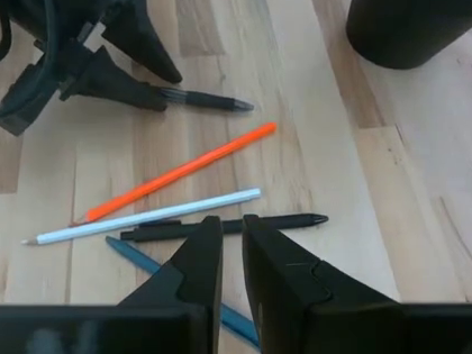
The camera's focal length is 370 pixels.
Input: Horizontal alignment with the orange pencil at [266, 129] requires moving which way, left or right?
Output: right
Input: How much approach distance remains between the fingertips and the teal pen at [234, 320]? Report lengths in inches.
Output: ~3.4 in
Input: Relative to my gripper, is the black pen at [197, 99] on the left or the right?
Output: left
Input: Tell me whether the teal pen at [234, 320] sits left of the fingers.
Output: no
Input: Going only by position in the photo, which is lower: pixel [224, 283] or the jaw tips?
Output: pixel [224, 283]
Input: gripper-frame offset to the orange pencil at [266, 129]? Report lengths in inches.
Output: 1.8 in to the right, then 0.8 in down, then 7.3 in forward
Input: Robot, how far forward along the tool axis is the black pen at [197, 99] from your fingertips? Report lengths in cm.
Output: ~20.7 cm
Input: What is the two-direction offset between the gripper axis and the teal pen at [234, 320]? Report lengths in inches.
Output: 0.5 in to the right, then 4.7 in down
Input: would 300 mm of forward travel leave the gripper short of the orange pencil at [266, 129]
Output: no
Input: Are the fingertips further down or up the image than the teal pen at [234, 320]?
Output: up
